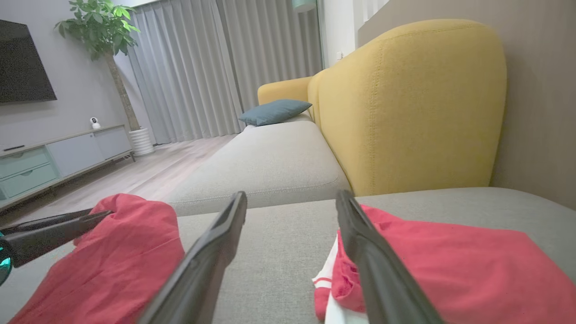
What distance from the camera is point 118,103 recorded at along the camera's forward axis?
308.1 centimetres

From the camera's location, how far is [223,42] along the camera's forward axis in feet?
10.773

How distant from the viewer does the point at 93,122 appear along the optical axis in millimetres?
2658

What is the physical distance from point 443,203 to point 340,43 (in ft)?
6.868

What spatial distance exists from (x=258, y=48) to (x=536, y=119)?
359.4 centimetres

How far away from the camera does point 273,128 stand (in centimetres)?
137.2

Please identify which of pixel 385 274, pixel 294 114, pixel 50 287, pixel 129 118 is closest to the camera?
pixel 385 274

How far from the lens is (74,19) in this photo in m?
2.442

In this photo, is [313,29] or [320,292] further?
[313,29]

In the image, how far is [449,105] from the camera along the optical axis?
1.446 ft

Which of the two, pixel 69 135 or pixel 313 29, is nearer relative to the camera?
pixel 69 135

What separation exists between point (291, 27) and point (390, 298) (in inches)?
153.02

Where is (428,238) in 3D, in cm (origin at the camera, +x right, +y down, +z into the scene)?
(14.3, 6.0, 22.5)

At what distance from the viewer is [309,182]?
23.75 inches

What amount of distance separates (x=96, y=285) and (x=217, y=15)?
396.5cm

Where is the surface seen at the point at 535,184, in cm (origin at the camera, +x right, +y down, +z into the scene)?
(49.3, 0.9, 42.1)

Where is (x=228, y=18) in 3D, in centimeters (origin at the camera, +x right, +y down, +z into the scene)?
(-87.6, -236.1, 319.1)

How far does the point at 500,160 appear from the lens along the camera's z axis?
48.7 cm

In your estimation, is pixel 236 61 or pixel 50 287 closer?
pixel 50 287

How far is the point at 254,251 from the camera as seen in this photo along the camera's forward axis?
0.298 metres

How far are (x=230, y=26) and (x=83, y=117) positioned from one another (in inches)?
90.49

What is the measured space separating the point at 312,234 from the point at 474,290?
0.606 feet

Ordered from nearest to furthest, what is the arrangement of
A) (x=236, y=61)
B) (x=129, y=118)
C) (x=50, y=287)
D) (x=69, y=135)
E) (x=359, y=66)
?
1. (x=50, y=287)
2. (x=359, y=66)
3. (x=69, y=135)
4. (x=129, y=118)
5. (x=236, y=61)
